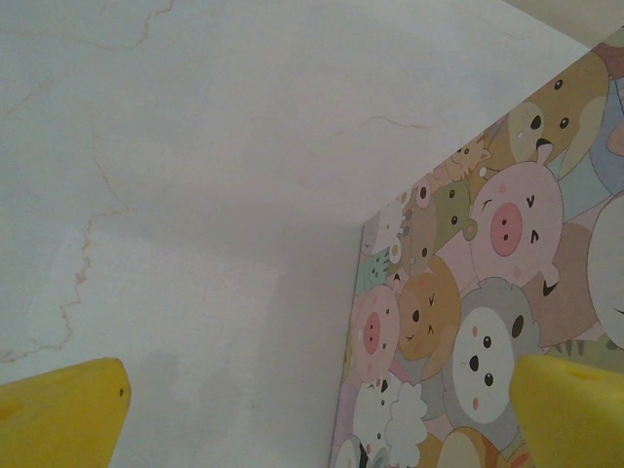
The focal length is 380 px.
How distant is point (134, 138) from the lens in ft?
0.948

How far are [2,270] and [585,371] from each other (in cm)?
29.2

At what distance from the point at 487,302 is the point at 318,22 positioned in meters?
0.348

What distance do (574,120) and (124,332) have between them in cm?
26.5

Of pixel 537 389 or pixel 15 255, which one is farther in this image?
pixel 15 255

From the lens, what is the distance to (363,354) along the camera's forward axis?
0.263 m

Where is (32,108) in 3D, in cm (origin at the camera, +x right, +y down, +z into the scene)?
(-19.9, -8.9, 26.9)

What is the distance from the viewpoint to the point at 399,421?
20.1 cm

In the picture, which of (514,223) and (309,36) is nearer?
(514,223)

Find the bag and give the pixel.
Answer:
[468, 292]

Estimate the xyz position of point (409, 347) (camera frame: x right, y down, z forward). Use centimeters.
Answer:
(5.4, 6.3, 21.1)

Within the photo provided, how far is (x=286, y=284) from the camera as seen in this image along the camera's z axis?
0.296 m

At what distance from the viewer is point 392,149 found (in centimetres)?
37.9

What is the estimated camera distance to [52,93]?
0.278 meters

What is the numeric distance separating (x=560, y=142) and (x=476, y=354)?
9.1 centimetres

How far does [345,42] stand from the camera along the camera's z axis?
1.317 feet

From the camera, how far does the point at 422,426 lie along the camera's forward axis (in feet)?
0.597

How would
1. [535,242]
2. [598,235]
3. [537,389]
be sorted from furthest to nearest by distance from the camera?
[535,242] → [598,235] → [537,389]
